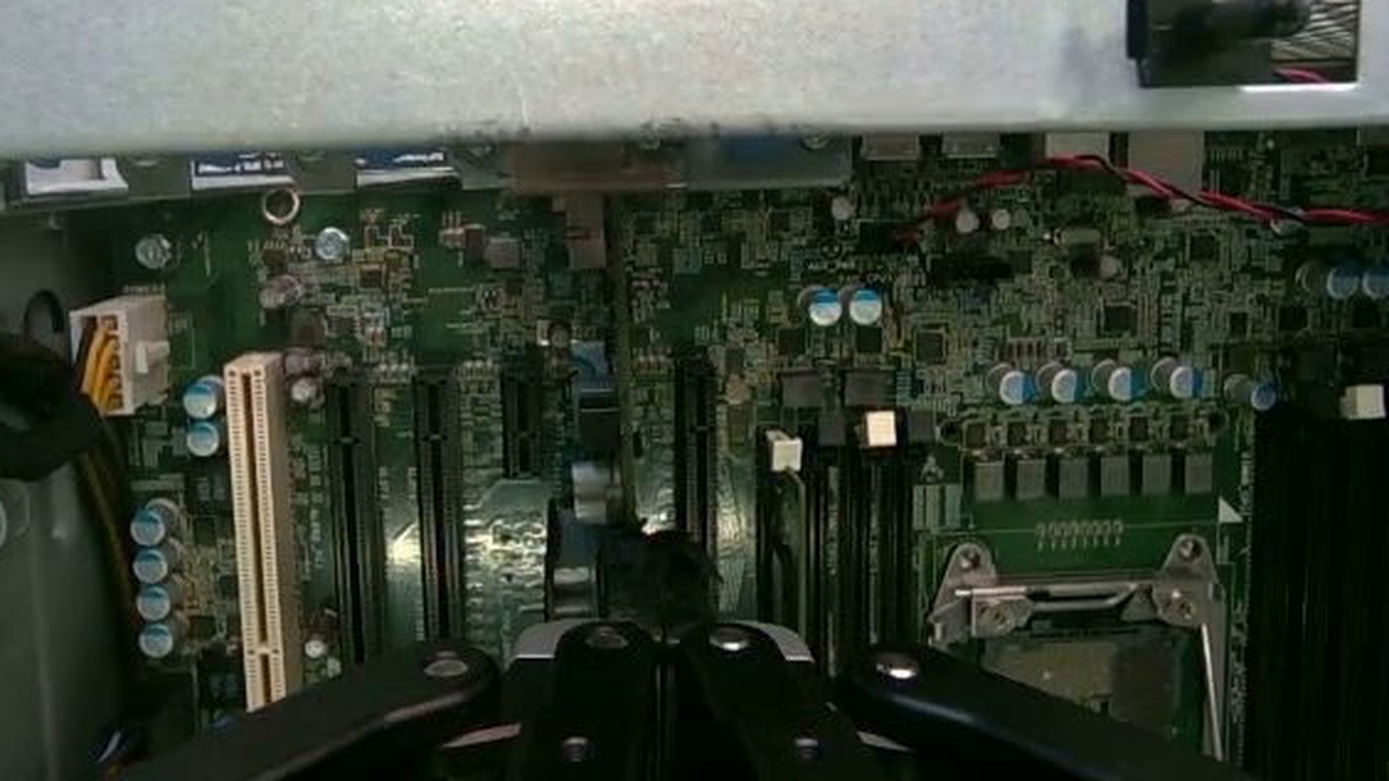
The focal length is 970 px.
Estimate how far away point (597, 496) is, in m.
0.175
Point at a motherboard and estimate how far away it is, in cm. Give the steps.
Pixel: (942, 395)
Opposite edges: (129, 458), (1255, 443)
Size in pixels = √((1255 − 129)² + (458 − 443)²) = 1126 px
Physical size ≈ 27.4 cm
Distance = focal length × physical size ÷ size in pixels = 970 × 27.4 ÷ 1126 = 23.6 cm
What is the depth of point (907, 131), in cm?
7.9
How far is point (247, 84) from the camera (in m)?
0.076
